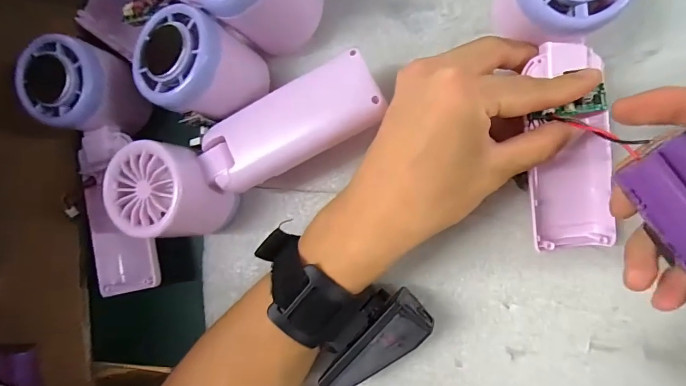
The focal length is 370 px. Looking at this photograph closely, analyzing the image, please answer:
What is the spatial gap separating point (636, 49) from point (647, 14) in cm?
2.0

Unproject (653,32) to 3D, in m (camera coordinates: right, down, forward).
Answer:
(0.176, -0.090, 0.202)

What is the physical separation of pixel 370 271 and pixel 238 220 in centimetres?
11.4

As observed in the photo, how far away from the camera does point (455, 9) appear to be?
0.228 meters

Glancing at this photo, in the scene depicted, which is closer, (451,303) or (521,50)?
(521,50)

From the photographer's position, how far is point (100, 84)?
0.807 ft

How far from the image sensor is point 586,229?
8.01 inches

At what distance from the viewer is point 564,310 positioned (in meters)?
0.206

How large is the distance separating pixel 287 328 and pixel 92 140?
18.9 centimetres

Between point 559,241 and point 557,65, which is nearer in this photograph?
point 557,65

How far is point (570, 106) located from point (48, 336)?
382 mm

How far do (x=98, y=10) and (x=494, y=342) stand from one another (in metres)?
0.360

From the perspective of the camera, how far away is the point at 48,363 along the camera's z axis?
28.5 centimetres

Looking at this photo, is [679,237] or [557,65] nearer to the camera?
[679,237]

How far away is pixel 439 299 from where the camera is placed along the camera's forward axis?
0.733 feet

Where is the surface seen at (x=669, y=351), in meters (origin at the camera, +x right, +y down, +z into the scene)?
(0.182, 0.088, 0.191)

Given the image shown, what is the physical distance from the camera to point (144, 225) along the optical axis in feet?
0.694

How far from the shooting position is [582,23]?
0.549ft

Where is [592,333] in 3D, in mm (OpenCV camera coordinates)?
(144, 81, 201)

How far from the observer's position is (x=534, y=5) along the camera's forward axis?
16.9cm

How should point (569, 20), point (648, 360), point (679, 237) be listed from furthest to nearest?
1. point (648, 360)
2. point (569, 20)
3. point (679, 237)

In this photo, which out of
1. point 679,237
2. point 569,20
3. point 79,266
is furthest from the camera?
point 79,266

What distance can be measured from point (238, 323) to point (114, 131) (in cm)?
15.6
